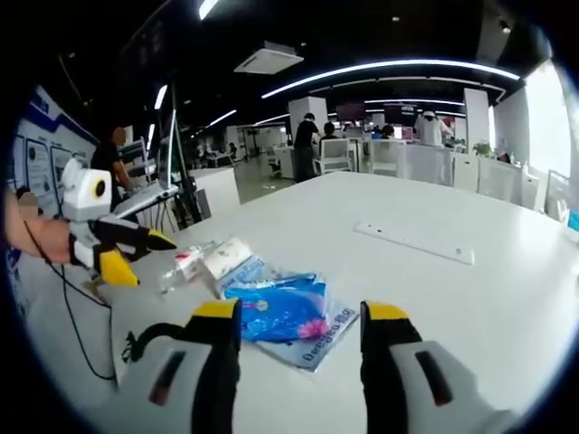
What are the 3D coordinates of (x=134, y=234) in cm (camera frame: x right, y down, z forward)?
(-22.0, 2.0, 18.6)

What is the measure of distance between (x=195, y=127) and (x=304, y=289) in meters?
6.13

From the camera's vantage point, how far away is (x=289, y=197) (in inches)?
28.55

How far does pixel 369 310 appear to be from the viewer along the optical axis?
88 mm

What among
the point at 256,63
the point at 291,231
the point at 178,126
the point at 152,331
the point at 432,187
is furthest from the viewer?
the point at 256,63

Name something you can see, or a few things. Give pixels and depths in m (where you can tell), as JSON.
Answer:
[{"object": "black cable", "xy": [156, 329]}, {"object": "white strip", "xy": [412, 242], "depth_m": 0.356}, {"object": "blue packet", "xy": [281, 313], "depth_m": 0.219}, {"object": "roll", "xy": [227, 258], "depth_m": 0.305}]

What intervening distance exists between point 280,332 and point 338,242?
246mm

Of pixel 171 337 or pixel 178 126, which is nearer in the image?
pixel 171 337

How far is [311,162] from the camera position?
11.462ft

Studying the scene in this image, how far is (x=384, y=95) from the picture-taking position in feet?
14.01

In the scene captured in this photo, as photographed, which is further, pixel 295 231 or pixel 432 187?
pixel 432 187

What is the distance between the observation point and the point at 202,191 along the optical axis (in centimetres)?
180.3

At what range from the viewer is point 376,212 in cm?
51.4

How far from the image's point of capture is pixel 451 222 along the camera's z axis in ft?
1.30

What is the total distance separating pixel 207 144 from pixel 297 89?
10.442 feet

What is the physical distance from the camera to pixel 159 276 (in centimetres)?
33.7

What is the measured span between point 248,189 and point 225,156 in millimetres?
2033

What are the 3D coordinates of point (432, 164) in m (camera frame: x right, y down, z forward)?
(0.986, -0.406, 1.079)
